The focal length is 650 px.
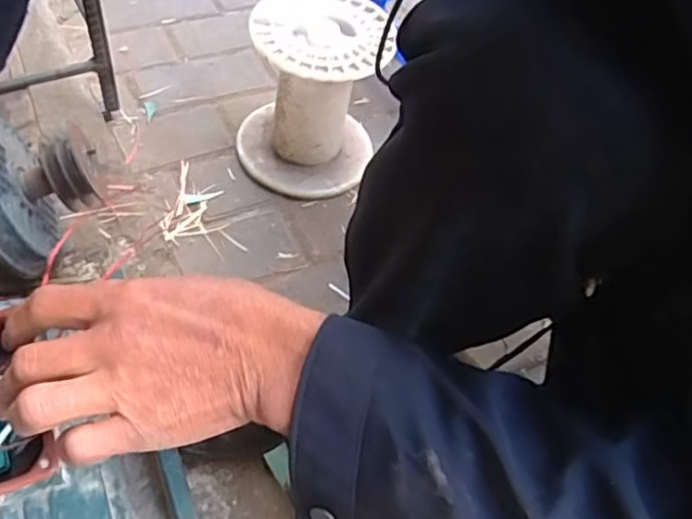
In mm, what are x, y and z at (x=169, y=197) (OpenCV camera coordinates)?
(-275, -95, 985)

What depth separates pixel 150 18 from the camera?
4.113ft

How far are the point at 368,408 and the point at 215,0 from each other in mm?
1235

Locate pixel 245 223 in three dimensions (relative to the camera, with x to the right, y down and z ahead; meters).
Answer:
(-0.151, -0.054, 0.969)

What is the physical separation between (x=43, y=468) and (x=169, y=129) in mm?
832

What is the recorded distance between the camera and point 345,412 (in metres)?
0.295

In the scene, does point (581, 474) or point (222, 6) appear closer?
point (581, 474)

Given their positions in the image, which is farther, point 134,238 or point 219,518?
point 134,238

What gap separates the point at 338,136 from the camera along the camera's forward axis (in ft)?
3.459

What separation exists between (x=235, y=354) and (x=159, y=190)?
736 mm

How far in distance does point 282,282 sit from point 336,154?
0.255 metres

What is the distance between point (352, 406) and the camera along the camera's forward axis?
0.966 feet

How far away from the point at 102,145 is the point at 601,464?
2.214 ft

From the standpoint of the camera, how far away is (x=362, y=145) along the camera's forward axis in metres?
1.094

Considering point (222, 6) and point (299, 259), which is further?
point (222, 6)

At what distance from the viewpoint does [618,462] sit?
0.894 ft

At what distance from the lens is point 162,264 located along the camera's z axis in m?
0.684

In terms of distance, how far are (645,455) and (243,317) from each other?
18.2 cm

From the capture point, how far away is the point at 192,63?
1196 millimetres

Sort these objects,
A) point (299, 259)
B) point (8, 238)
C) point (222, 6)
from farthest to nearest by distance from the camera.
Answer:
point (222, 6), point (299, 259), point (8, 238)

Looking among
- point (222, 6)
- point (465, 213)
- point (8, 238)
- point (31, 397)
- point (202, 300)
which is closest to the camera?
point (465, 213)

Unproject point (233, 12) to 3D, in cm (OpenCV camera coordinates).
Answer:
(-23.0, -50.4, 130.5)

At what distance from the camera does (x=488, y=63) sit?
0.235m
